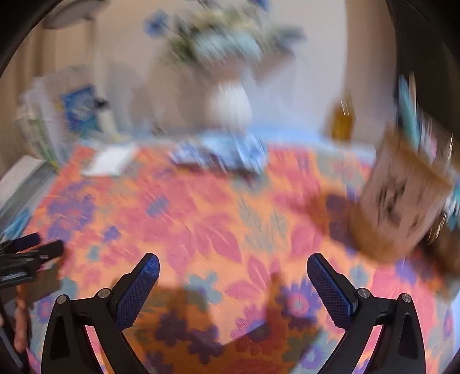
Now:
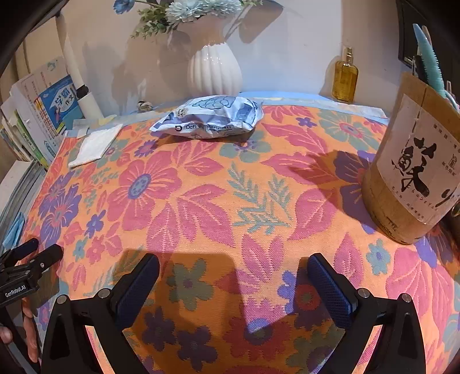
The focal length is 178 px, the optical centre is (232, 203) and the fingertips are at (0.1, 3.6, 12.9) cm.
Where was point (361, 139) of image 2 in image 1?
[351, 182]
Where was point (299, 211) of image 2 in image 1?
[295, 239]
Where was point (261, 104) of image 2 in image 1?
[267, 145]
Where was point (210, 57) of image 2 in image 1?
[225, 94]
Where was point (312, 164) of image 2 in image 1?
[307, 202]
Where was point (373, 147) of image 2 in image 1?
[361, 188]
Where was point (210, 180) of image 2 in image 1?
[221, 209]
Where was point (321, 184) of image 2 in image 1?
[314, 218]
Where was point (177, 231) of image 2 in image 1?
[193, 247]
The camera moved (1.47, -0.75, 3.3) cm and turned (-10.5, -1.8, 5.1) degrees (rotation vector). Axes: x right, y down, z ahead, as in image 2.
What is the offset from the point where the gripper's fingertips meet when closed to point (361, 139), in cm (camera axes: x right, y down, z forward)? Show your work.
Match in image 1: (351, 182)
Lens distortion: too large to triangulate
Estimated depth: about 18.5 cm
Right of the camera: about 17.8 cm
Down from the camera: about -8.8 cm
Offset = (right, down, depth) - fingertips = (17.8, -8.8, 18.5) - (0.1, 3.6, 12.9) = (17.7, -12.4, 5.6) cm
If I closed now, would that point be between the fingertips? no
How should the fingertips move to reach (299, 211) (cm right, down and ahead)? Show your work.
Match in image 1: (295, 239)
Lens distortion: too large to triangulate
Estimated depth: about 13.5 cm
Right of the camera: about 5.4 cm
Down from the camera: about 0.6 cm
Offset = (right, down, depth) - fingertips = (5.4, 0.6, 13.5) - (0.1, 3.6, 12.9) = (5.3, -3.0, 0.6) cm
If I closed now, would that point be between the fingertips? no
